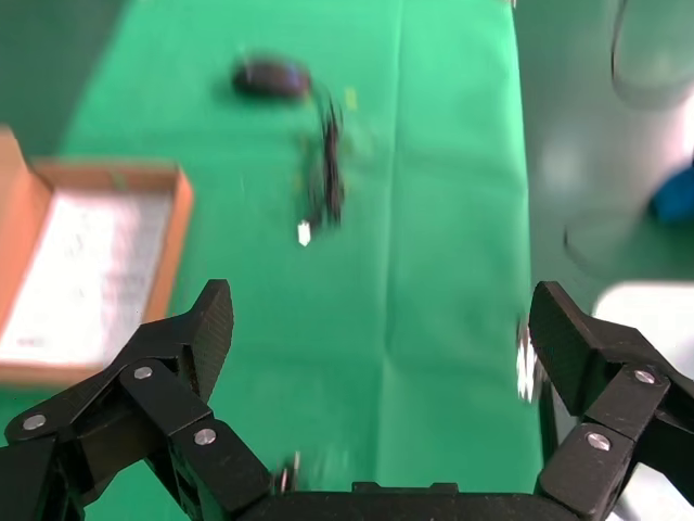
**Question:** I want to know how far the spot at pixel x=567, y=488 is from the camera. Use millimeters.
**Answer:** 73 mm

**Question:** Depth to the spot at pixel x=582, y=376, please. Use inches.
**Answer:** 4.8 in

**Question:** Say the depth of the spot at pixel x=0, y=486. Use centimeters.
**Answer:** 7.8 cm

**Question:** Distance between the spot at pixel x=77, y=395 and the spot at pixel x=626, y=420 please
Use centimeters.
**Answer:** 11.3 cm

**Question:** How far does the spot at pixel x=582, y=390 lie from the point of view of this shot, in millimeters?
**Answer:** 124 mm

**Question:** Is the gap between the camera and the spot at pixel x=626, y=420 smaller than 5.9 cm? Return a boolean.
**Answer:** false

